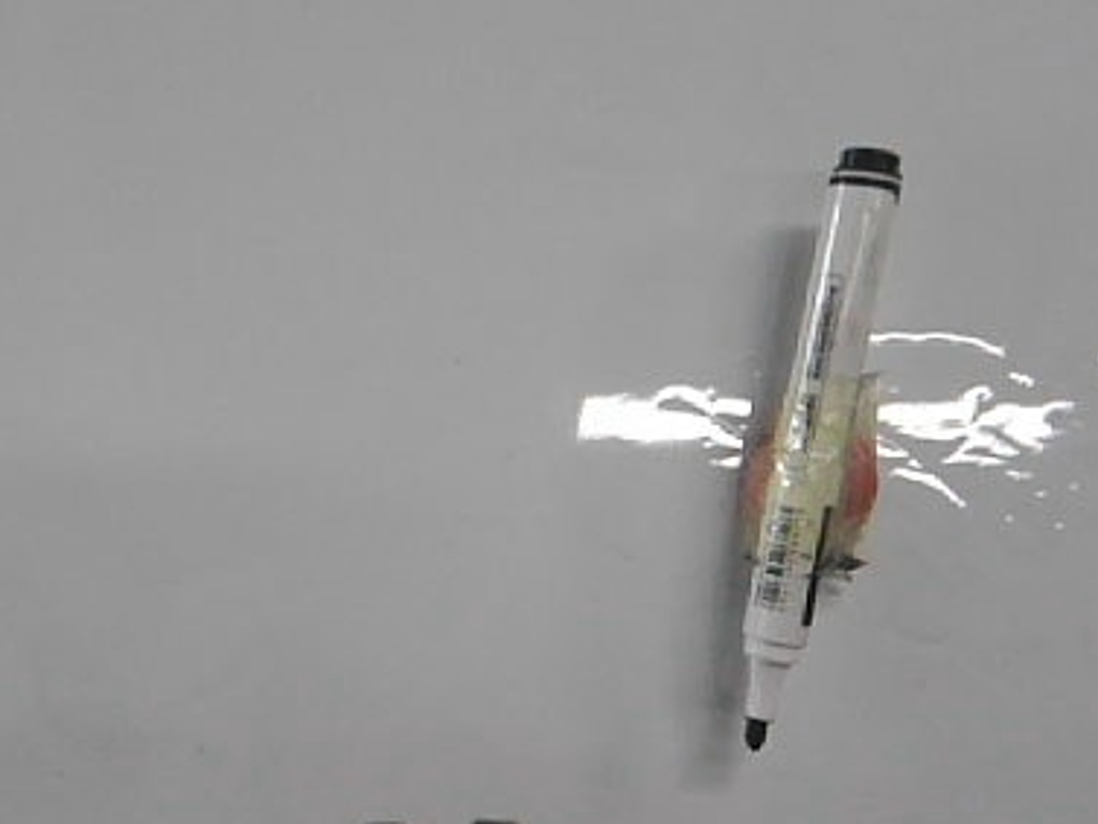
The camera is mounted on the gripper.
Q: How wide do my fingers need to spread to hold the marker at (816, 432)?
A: 17 mm
